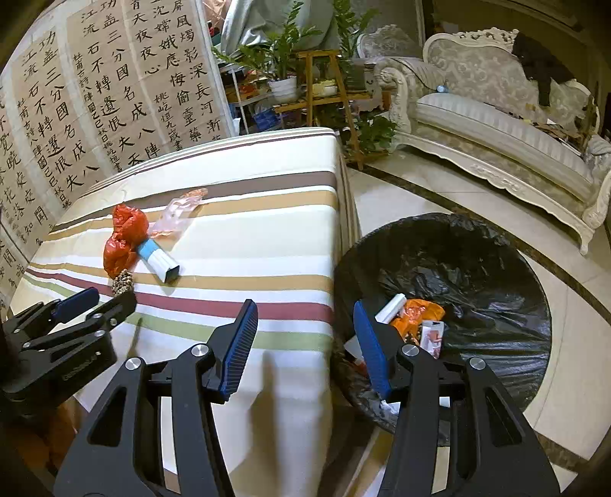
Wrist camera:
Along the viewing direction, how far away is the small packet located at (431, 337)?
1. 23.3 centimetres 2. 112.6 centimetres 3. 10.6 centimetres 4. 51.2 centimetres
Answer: 1.
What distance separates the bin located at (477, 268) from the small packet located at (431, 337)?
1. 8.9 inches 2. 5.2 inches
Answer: 2.
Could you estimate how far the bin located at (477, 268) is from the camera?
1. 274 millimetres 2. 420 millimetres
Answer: 1.
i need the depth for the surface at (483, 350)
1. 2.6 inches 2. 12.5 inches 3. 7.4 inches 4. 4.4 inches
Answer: 3.
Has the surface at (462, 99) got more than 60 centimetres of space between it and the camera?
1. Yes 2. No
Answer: 1.
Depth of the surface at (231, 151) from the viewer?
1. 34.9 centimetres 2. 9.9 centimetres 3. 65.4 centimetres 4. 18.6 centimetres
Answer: 1.
